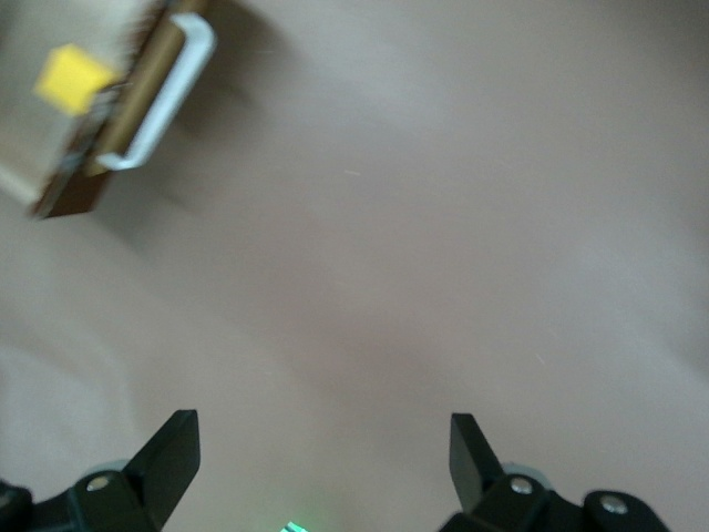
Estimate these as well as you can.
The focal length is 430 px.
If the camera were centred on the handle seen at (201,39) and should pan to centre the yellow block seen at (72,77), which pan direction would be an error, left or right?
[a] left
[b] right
b

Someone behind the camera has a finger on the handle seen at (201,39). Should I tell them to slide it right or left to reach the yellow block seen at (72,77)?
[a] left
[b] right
a

